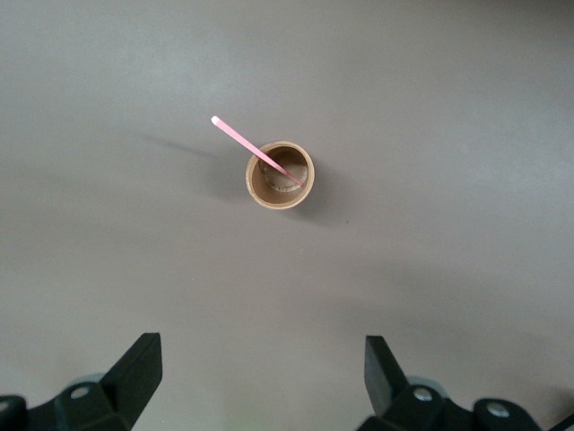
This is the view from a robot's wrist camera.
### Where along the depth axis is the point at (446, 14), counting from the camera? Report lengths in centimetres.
48.5

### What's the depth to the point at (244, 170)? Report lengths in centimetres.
53.9

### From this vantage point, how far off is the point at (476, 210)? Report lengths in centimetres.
53.3

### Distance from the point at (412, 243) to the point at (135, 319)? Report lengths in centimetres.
48.0

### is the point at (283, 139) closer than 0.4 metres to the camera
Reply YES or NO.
NO

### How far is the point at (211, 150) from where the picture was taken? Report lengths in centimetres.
53.5

